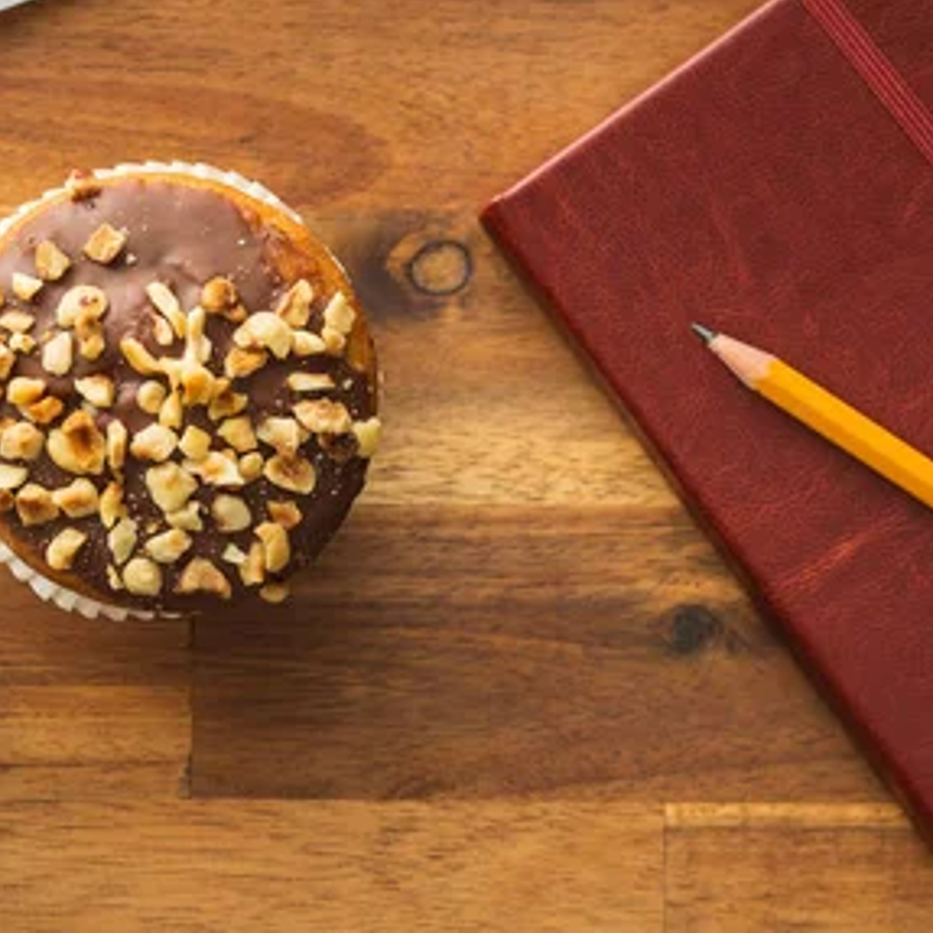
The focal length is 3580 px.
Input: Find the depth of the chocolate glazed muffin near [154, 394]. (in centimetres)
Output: Estimated at 59.1 cm.
